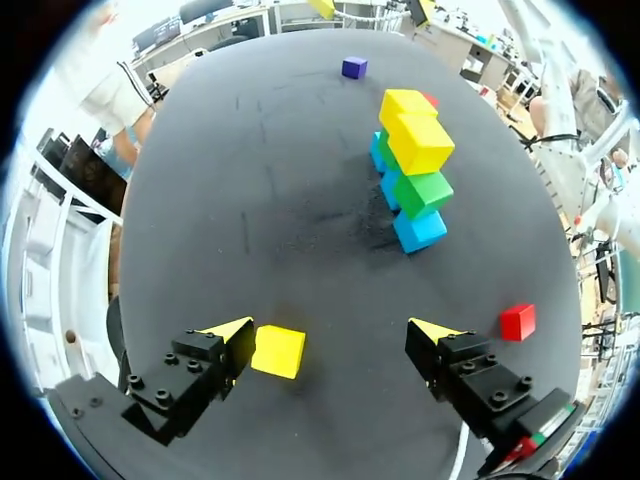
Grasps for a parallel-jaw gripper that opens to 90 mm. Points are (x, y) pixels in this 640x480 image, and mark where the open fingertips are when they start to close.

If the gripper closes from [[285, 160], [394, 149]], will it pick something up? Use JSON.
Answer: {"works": false, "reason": "finger_hits_object"}

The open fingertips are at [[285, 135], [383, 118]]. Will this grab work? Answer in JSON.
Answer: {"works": false, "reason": "finger_hits_object"}

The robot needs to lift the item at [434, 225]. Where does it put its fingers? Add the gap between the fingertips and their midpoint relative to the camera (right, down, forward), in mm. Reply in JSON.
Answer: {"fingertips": [[357, 143], [466, 181]], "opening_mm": 89, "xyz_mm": [63, -60, 135]}

